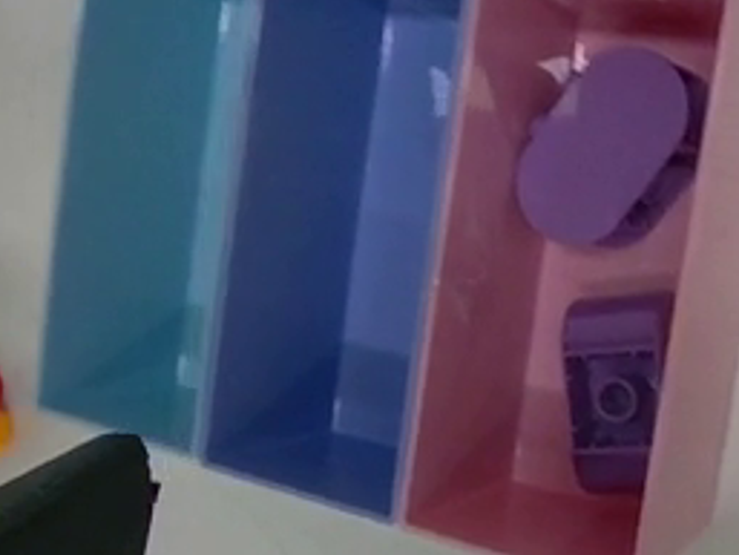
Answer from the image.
Give me the depth of the periwinkle bin @ (x=332, y=222).
401 millimetres.

Give me the depth of the pink bin @ (x=731, y=268).
313 millimetres.

Give me the depth of the point at (x=401, y=18).
403 millimetres.

Give me the depth of the point at (x=245, y=64).
354 millimetres.

Give me the depth of the point at (x=628, y=110).
324 millimetres.

